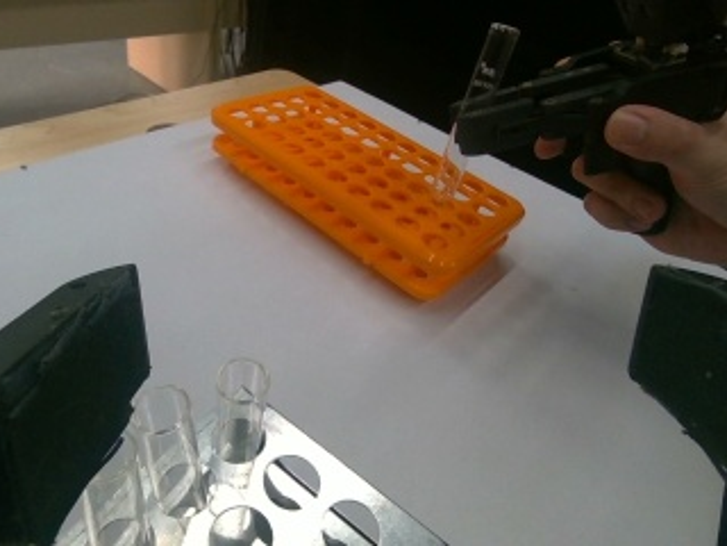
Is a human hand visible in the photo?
Yes, at the right.
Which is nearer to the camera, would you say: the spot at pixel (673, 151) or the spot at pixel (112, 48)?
The spot at pixel (673, 151).
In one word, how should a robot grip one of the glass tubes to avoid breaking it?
Gently
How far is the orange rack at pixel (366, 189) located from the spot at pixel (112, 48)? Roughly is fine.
2436 millimetres.
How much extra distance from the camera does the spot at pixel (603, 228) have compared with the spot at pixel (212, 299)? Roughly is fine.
179 millimetres.
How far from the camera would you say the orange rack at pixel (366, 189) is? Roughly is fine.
356 millimetres.
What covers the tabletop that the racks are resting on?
The racks rest on a flat white covering that looks like paper.
